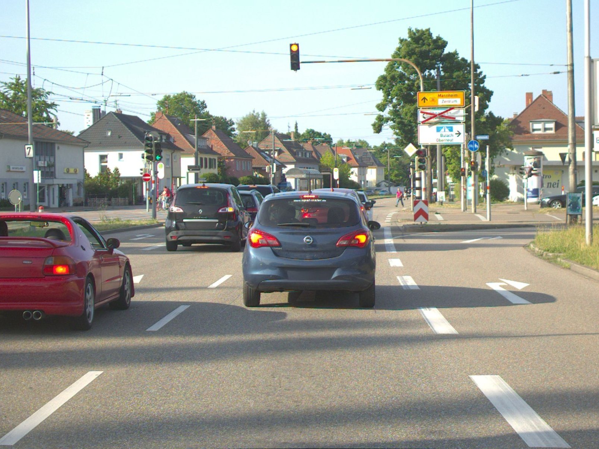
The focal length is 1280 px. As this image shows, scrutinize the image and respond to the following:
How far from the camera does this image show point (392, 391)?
9.73 meters

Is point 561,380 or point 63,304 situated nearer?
point 561,380

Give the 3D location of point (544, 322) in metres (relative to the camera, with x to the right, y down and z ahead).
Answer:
(2.85, 1.13, 14.86)

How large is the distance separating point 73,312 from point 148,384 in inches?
108

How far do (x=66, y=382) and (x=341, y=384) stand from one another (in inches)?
85.7

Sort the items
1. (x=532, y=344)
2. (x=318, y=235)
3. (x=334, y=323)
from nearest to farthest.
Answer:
(x=532, y=344)
(x=334, y=323)
(x=318, y=235)

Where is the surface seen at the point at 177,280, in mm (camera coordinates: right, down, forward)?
(-1985, 915, 20965)

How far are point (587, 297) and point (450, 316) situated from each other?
3776 millimetres

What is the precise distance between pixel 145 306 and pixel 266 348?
4.58m

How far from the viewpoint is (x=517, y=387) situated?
995 cm

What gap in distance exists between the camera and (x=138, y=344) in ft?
41.0

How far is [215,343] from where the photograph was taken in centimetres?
1272

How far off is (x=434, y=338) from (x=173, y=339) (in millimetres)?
2682

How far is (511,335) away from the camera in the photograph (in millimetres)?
13672

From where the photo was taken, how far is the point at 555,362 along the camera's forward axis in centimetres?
1151

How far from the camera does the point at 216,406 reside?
8971 mm

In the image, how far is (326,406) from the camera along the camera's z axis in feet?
29.8

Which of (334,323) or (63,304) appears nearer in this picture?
(63,304)

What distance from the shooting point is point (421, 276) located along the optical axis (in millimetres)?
22410

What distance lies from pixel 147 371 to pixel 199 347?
165cm

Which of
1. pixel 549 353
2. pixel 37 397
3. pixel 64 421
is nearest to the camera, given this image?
pixel 64 421

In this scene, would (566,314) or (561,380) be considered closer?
(561,380)

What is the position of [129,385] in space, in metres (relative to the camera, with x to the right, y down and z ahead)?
(-1.32, 1.24, 9.97)
